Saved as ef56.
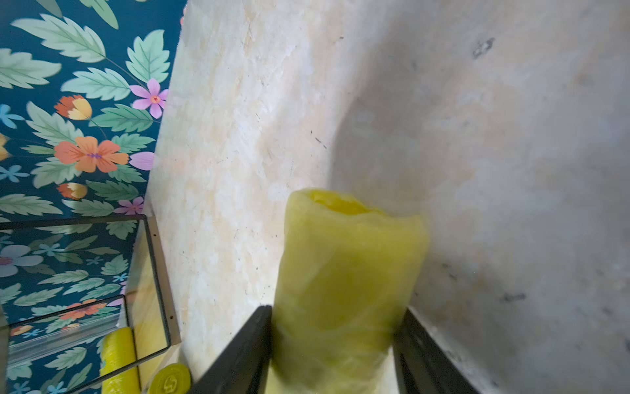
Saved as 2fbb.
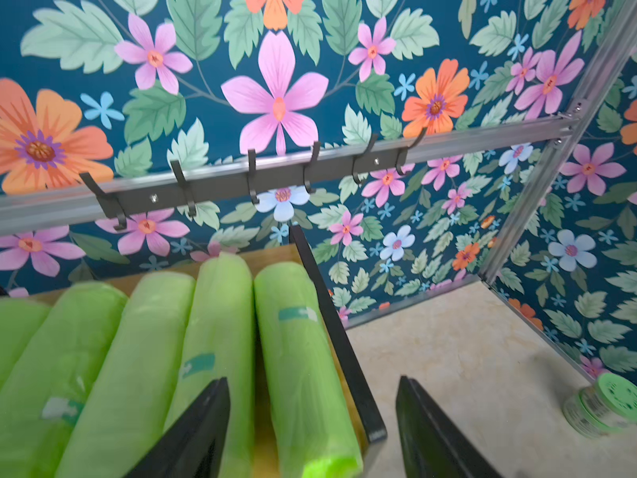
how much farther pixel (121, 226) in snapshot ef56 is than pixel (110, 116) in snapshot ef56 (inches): 5.4
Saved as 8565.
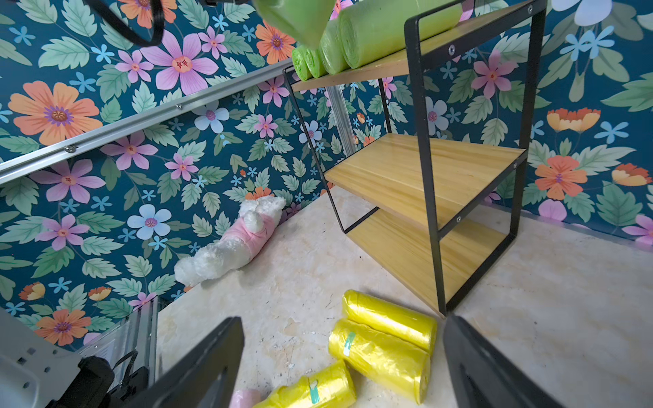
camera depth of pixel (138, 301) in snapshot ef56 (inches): 16.9
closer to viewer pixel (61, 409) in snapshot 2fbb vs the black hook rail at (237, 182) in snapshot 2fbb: pixel (61, 409) in snapshot 2fbb
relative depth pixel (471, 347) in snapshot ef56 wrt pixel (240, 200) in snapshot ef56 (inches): -4.5
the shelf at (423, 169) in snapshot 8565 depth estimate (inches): 8.9
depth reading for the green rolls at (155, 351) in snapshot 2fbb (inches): 6.5
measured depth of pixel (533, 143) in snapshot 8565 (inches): 16.8
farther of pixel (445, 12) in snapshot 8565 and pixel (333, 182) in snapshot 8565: pixel (333, 182) in snapshot 8565
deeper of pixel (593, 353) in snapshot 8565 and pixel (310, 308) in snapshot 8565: pixel (310, 308) in snapshot 8565
